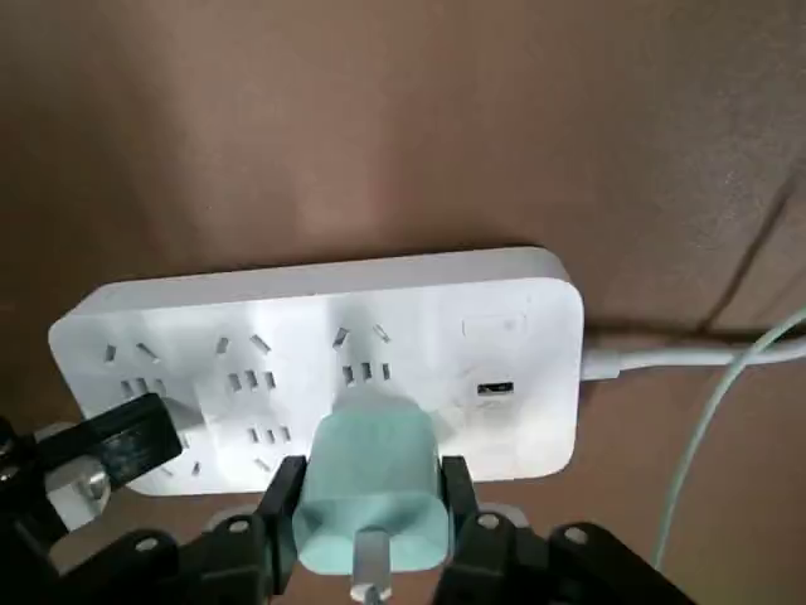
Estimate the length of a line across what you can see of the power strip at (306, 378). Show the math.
Physical size ≈ 18.1 cm
Edge pixels: (75, 396), (580, 358)
Size in pixels = √((580 − 75)² + (396 − 358)²) = 506 px
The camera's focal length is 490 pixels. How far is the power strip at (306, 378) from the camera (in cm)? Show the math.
Distance = focal length × physical size ÷ size in pixels = 490 × 18.1 ÷ 506 = 17.5 cm
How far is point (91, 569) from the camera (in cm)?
9.3
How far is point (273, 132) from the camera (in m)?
0.159
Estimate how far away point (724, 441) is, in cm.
21.9
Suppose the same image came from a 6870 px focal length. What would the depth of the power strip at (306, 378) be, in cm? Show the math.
Distance = focal length × physical size ÷ size in pixels = 6870 × 18.1 ÷ 506 = 245.7 cm
